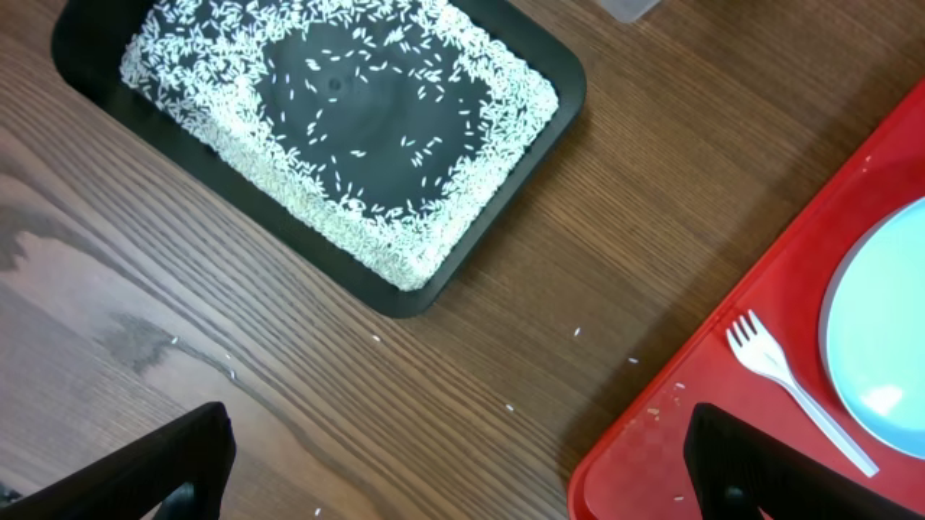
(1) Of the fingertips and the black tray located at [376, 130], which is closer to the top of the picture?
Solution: The black tray located at [376, 130].
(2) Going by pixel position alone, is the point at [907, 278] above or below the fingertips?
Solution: Above.
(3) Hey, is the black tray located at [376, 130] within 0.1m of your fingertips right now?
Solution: Nope.
